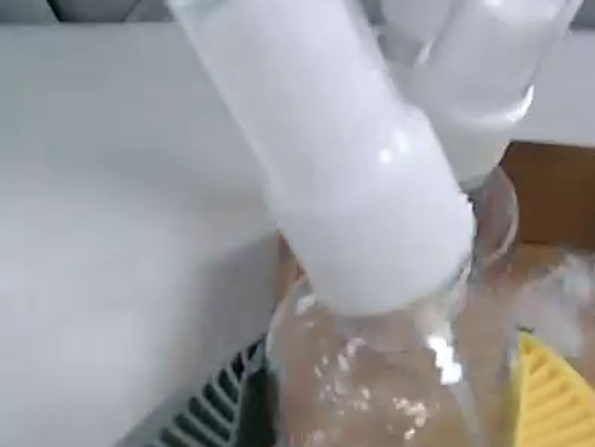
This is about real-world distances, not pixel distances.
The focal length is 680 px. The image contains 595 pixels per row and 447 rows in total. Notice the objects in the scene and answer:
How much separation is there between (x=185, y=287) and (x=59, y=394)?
0.064 metres

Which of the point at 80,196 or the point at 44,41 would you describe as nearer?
the point at 80,196

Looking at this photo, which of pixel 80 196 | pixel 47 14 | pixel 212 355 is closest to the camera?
pixel 212 355

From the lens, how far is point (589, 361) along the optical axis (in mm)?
253

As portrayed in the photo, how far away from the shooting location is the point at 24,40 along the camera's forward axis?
1.436ft

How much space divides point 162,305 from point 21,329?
5.1cm

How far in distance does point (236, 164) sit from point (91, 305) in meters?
0.108

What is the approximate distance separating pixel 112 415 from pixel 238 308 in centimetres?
6.3

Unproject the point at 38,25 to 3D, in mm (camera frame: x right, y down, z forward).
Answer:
(-161, -124, 451)

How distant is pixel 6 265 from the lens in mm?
293

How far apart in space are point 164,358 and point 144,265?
0.051 metres

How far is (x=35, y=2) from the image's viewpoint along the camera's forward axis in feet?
1.400

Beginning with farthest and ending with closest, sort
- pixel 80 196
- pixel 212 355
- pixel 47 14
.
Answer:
pixel 47 14 > pixel 80 196 > pixel 212 355

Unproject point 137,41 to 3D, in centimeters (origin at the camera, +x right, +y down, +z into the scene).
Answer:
(-9.9, -11.3, 44.0)

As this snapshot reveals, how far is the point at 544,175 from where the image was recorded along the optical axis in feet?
0.868

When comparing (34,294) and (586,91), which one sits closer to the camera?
(34,294)

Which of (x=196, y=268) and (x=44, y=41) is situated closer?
(x=196, y=268)

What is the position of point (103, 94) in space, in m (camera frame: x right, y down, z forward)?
(-0.107, -0.071, 0.395)

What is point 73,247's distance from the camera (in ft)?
0.993

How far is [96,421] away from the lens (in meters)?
0.236

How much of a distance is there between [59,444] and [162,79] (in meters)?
0.237

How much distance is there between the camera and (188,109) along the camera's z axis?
15.27 inches

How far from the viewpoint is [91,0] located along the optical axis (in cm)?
43.4
